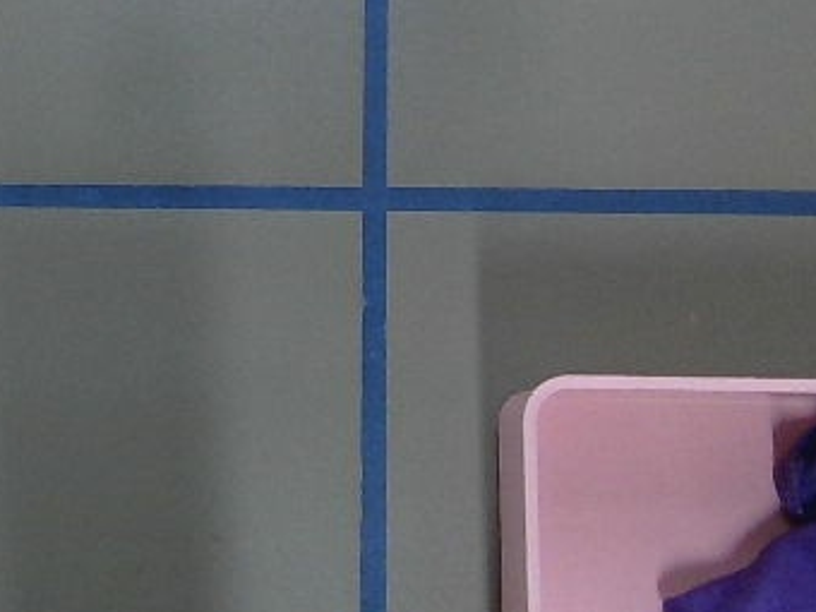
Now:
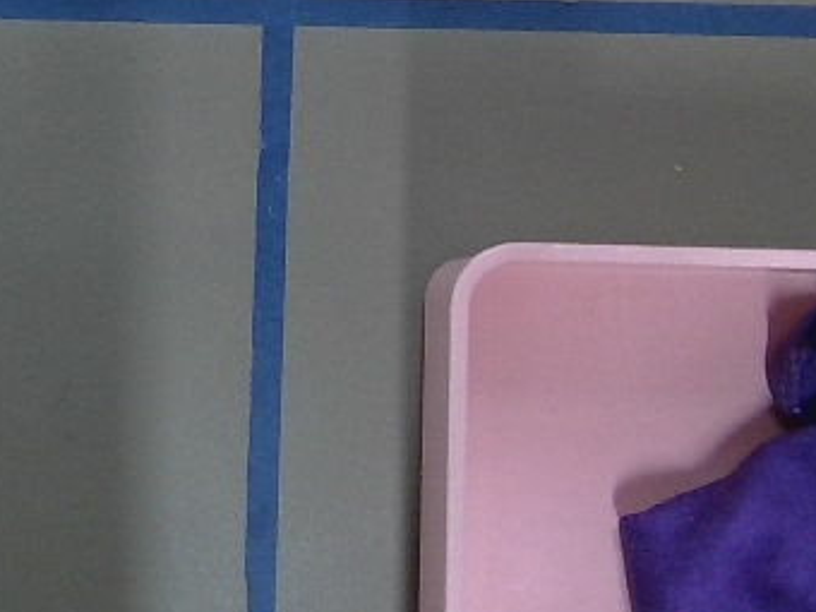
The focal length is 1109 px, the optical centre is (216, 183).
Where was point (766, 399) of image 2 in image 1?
[776, 502]
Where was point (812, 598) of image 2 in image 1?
out of view
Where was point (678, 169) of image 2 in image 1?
[693, 318]
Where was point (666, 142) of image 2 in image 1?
[683, 297]
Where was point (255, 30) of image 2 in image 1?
[356, 215]
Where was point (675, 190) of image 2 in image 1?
[693, 335]
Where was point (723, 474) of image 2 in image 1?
[746, 565]
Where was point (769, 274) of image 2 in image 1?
[773, 400]
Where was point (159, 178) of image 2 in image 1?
[284, 331]
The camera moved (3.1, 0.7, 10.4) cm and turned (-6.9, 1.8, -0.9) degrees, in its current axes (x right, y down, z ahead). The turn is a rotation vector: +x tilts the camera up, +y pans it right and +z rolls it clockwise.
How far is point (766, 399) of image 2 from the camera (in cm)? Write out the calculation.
In image 1: (776, 502)
Lens distortion: small
With the camera's turn undone = (776, 502) rotated by (6.9, -1.8, 0.9) degrees = (715, 366)
Shift in x = 715 - 766 = -51 px
Pixels from centre = 715 - 216 = 499 px
Depth = (focal length * move right - pixels from centre * move ahead) / shift = (1109 * 3.1 - 499 * 10.4) / (-51) = (3437.9 - 5189.6) / (-51) = -1751.7 / (-51) = 34.3 cm
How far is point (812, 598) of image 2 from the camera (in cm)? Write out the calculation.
In image 1: out of view, so can't triangulate
Estimated depth ≈ 32.2 cm
